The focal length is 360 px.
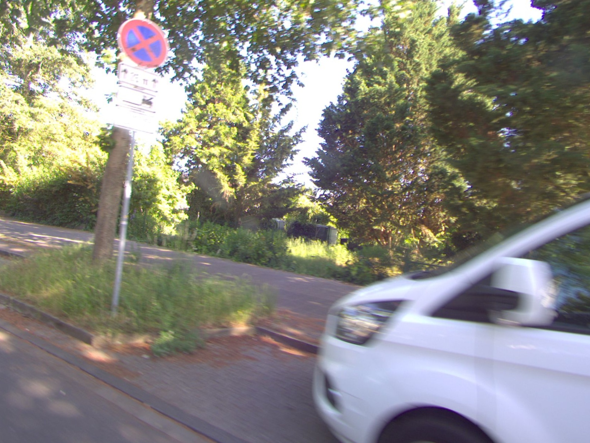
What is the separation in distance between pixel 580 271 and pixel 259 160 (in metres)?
20.1

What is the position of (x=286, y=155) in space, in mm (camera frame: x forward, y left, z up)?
(21556, 511, 3699)

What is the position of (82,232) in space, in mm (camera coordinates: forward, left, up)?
(14818, 8732, -445)

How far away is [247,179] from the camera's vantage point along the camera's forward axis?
1952cm

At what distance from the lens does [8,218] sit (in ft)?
58.5

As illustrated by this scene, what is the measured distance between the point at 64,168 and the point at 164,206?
413 cm

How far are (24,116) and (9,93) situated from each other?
3051 mm

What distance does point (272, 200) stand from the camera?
1974 centimetres

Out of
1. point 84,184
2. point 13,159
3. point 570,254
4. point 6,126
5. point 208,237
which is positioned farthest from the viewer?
point 6,126

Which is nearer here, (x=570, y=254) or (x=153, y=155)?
(x=570, y=254)

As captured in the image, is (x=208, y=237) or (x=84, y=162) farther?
(x=84, y=162)

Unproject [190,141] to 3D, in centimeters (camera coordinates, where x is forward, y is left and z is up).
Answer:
(2002, 575, 422)

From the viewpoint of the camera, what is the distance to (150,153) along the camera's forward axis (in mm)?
18596

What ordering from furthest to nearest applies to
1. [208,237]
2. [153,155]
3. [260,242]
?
[153,155]
[208,237]
[260,242]

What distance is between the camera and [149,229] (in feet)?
50.9

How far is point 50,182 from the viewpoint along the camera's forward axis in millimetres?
16169

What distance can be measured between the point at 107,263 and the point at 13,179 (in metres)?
16.7

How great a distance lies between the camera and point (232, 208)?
22808 mm

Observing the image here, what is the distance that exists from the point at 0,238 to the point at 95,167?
6.53 m

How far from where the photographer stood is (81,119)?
1924cm

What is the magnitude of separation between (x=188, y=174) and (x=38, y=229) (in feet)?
30.3

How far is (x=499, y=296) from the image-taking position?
1694mm

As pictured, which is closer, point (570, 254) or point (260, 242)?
point (570, 254)
